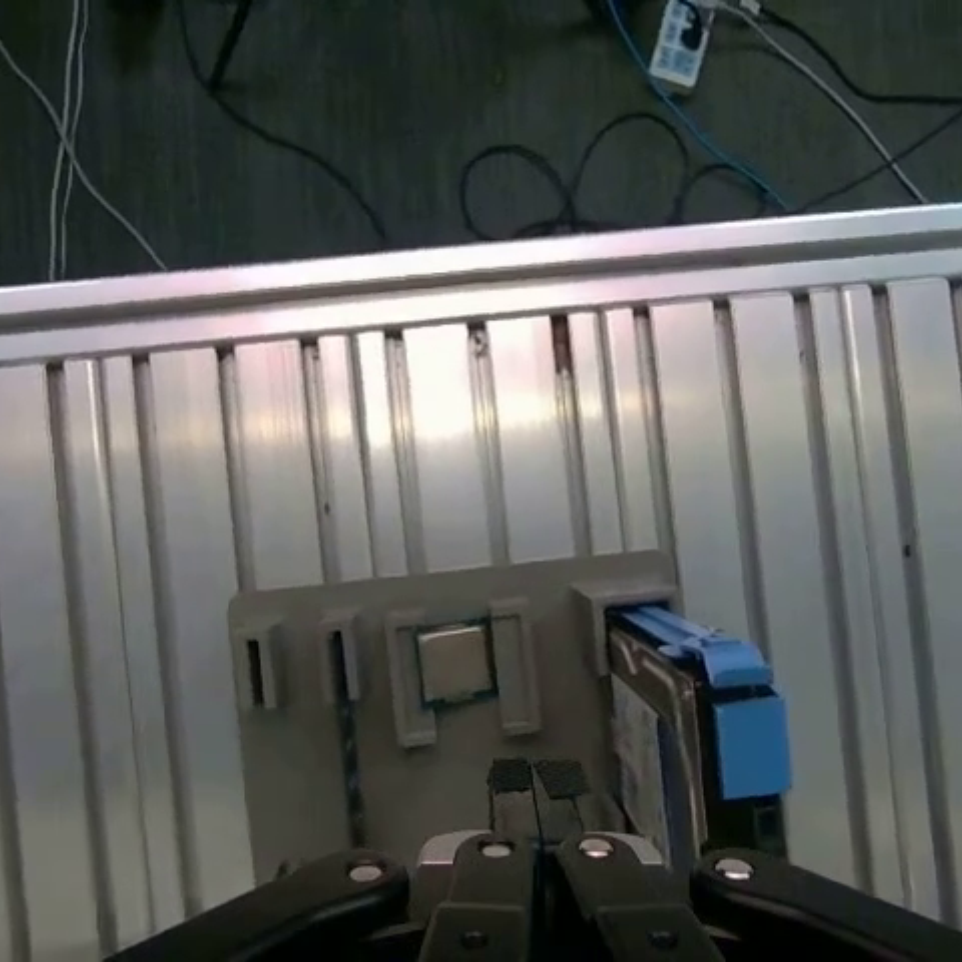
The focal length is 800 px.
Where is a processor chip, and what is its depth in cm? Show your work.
Location: (451, 666)
Edge pixels: (451, 627), (460, 702)
Size in pixels = √((460 − 451)² + (702 − 627)²) = 76 px
Real size ≈ 3.4 cm
Depth = focal length × real size ÷ size in pixels = 800 × 3.4 ÷ 76 = 35.8 cm
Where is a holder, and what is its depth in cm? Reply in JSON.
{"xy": [305, 844], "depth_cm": 36.0}
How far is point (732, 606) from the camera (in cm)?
38.2
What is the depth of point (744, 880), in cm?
10.6
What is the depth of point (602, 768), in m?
0.37
